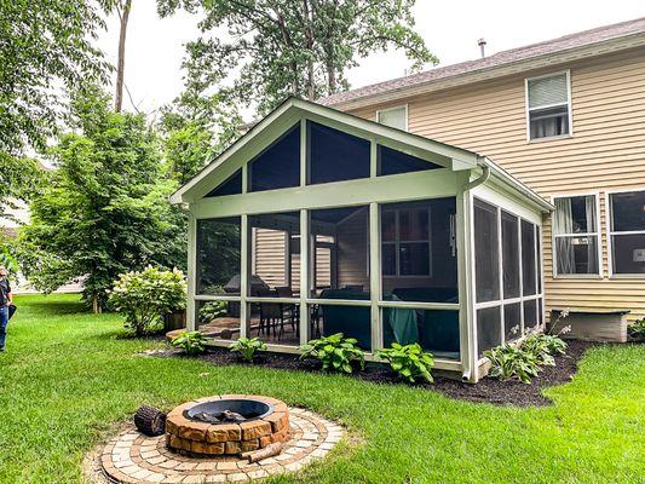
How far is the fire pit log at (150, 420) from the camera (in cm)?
368.8
